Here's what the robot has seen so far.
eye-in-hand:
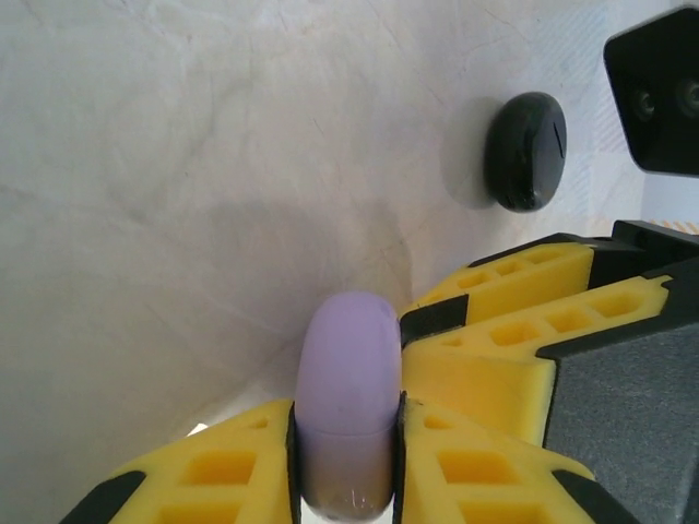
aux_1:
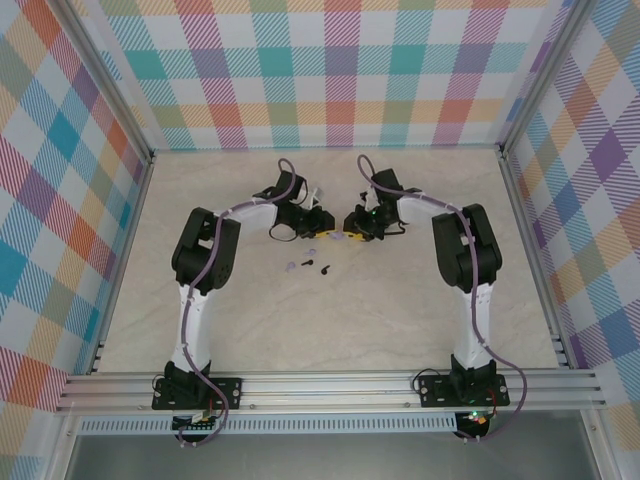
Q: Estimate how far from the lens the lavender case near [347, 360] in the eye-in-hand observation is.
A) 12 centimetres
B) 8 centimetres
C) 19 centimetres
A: B
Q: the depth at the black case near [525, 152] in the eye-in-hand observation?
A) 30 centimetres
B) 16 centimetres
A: B
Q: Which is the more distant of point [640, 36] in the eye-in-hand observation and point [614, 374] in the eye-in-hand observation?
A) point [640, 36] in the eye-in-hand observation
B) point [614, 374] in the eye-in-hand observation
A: A
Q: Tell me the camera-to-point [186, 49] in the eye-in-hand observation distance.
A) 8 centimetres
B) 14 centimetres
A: A
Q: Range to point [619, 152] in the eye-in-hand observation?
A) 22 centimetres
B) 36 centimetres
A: B
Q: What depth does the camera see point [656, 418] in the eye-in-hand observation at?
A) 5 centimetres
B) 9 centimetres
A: B
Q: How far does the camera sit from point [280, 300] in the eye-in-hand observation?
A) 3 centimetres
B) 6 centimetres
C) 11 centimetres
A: C
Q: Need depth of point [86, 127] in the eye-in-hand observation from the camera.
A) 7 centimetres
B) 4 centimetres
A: A
